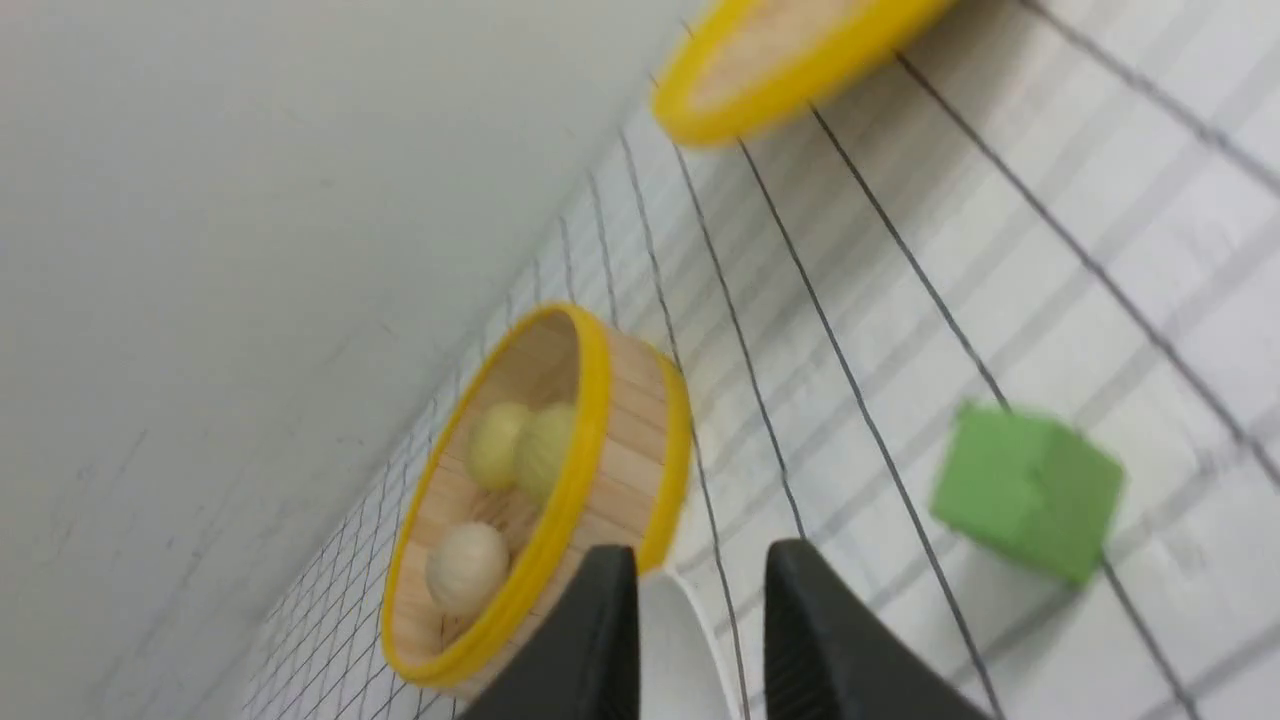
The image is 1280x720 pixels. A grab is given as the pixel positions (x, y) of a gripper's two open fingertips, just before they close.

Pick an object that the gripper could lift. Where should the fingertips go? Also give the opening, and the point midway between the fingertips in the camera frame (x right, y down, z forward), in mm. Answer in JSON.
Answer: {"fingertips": [[997, 615], [1079, 384]], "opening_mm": 71, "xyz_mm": [110, 36, 264]}

